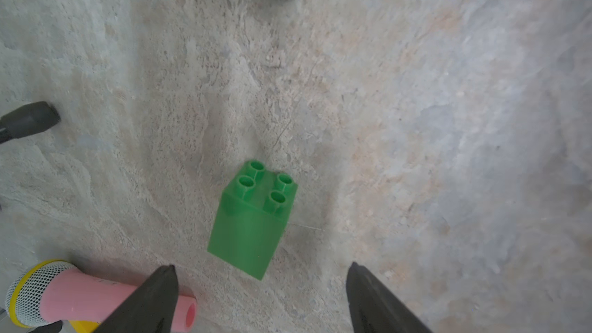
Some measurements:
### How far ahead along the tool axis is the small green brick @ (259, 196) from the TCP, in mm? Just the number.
24

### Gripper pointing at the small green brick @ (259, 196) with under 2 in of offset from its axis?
Yep.

